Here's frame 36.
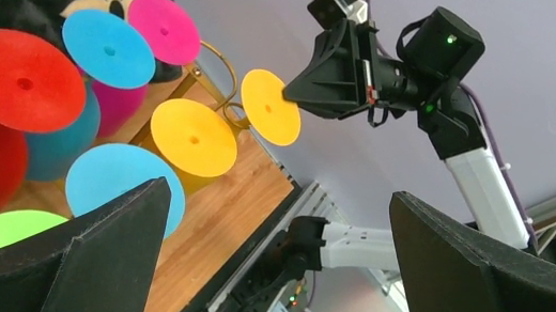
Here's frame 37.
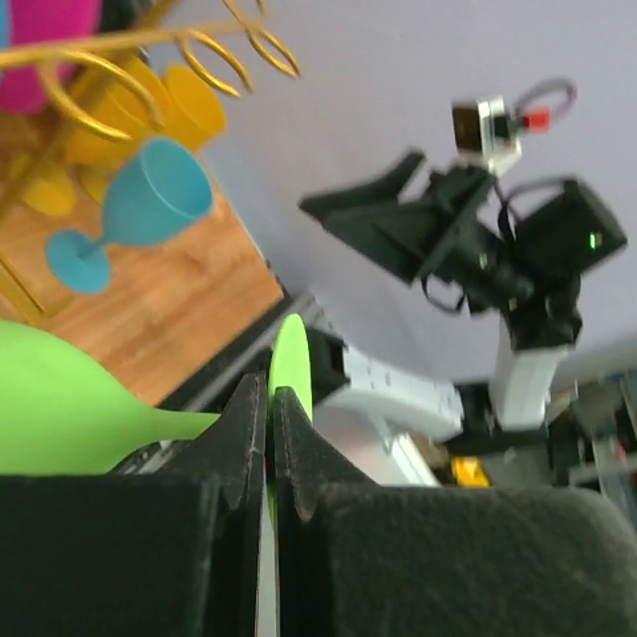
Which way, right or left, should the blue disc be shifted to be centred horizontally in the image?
right

